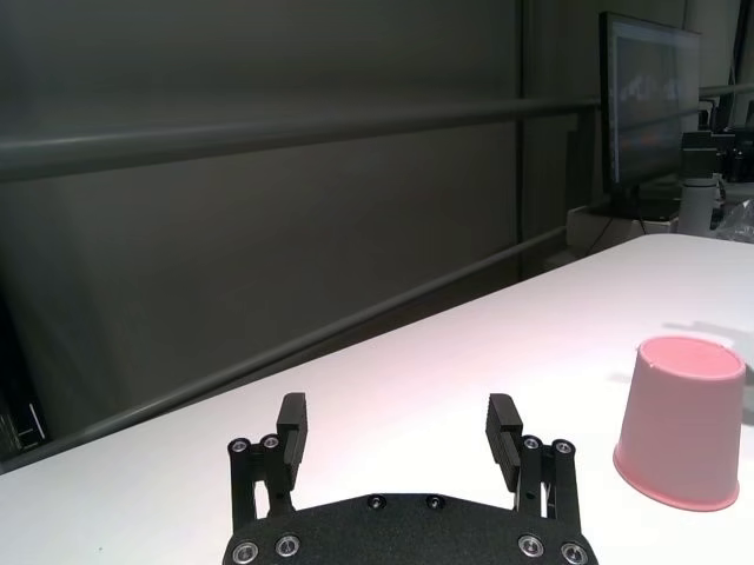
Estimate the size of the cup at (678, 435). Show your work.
True span ≈ 9.9 cm
Edge pixels: (674, 506), (684, 337)
Span in the image = √((684 − 674)² + (506 − 337)²) = 169 px
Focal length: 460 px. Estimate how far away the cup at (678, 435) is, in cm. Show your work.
Depth = focal length × true span ÷ span in the image = 460 × 9.9 ÷ 169 = 26.9 cm
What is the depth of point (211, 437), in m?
0.366
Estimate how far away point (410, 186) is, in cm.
116.3
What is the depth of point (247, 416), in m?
0.390
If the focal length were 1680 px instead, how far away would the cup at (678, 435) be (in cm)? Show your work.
Depth = focal length × true span ÷ span in the image = 1680 × 9.9 ÷ 169 = 98.4 cm
